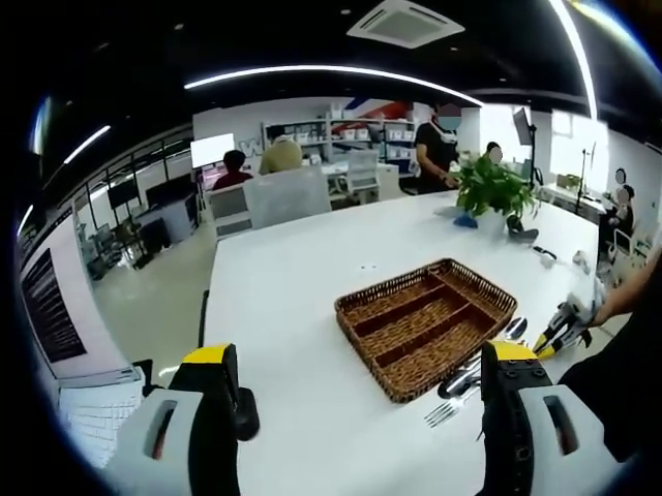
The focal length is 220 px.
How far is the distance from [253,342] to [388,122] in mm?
5290

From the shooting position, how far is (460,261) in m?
0.634

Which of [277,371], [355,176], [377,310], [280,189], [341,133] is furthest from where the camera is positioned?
[341,133]

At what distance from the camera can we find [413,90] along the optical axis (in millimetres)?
3955

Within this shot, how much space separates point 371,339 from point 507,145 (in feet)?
17.661

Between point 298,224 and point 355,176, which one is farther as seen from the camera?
point 355,176

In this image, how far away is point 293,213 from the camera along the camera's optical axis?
3.824 ft

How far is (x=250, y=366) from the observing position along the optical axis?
0.340m

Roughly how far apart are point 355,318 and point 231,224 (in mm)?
1795

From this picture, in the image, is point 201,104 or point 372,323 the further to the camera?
point 201,104

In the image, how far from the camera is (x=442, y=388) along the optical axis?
0.960 feet

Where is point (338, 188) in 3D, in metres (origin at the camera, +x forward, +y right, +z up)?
(3.076, -0.176, 0.961)

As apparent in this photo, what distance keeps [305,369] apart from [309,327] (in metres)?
0.105

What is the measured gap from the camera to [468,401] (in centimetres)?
25.9

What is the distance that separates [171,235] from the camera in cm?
294.6

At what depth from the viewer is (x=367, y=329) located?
0.415 meters

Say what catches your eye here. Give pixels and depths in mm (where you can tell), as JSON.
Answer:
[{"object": "wicker tray", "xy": [426, 322]}, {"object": "potted plant", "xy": [494, 193], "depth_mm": 678}, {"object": "white table", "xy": [300, 289], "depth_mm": 547}, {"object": "cutlery", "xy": [465, 380], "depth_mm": 294}]

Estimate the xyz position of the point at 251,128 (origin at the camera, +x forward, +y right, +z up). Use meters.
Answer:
(3.616, -2.043, 2.601)
